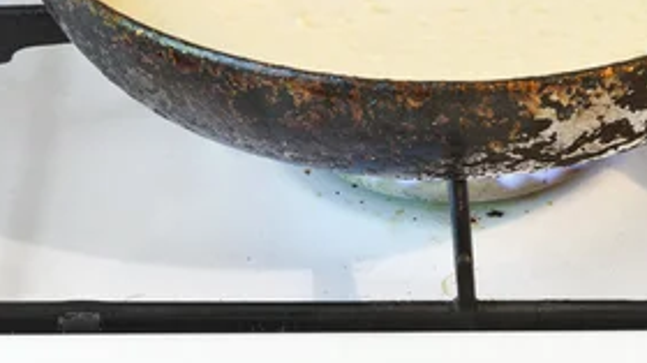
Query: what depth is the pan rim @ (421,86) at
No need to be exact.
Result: ~67 cm.
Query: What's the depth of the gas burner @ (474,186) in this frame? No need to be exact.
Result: ~76 cm.
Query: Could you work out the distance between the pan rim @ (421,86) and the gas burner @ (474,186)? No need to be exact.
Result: ~10 cm.
